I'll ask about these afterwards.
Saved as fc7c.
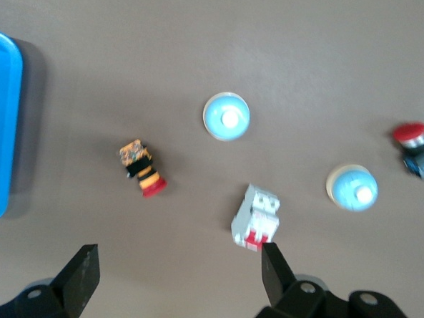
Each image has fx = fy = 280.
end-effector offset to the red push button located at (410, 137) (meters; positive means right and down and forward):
(0.30, -0.05, 0.21)
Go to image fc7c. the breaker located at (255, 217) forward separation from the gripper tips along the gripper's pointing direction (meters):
0.19
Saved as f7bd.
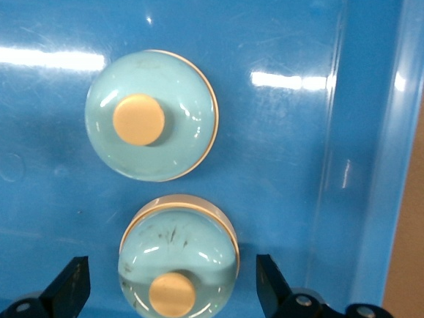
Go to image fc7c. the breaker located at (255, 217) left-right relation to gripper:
right
